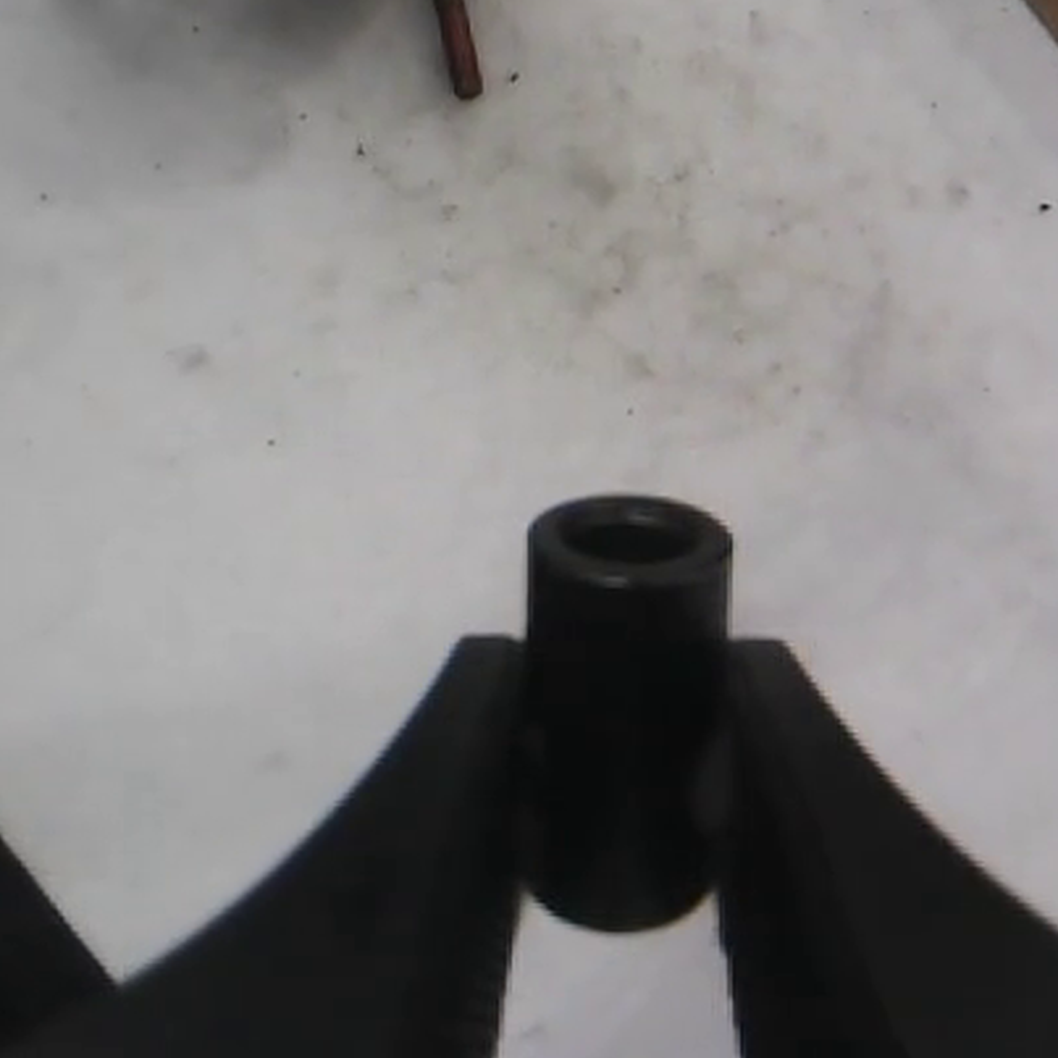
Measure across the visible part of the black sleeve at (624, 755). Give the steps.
Real span ≈ 3.8 cm
Opposite edges: (621, 933), (629, 497)
Span in the image = √((629 - 621)² + (933 - 497)²) = 436 px
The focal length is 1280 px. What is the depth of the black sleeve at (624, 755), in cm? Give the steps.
Distance from the camera = focal length × real span / span in the image = 1280 × 3.8 / 436 = 11.2 cm
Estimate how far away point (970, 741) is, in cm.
40.9
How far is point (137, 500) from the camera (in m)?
0.385
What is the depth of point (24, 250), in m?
0.391
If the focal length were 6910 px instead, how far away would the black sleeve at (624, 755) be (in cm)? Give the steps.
Distance from the camera = focal length × real span / span in the image = 6910 × 3.8 / 436 = 60.2 cm
